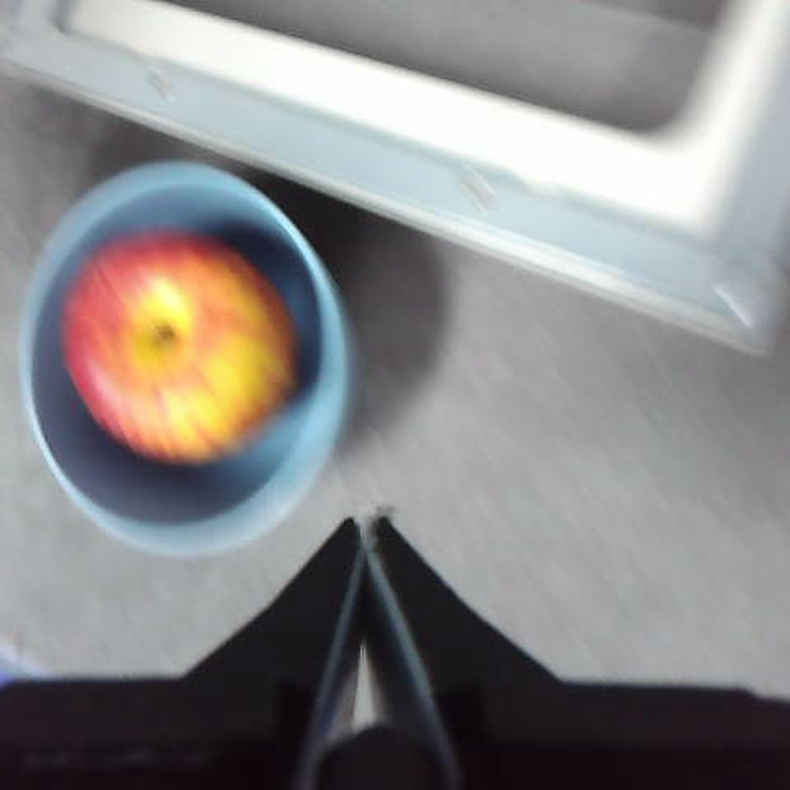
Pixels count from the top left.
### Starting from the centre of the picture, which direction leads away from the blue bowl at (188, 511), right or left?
right

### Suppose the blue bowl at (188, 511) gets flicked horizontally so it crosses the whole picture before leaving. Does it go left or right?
right

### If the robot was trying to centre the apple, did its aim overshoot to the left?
no

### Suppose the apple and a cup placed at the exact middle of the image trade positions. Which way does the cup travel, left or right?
left

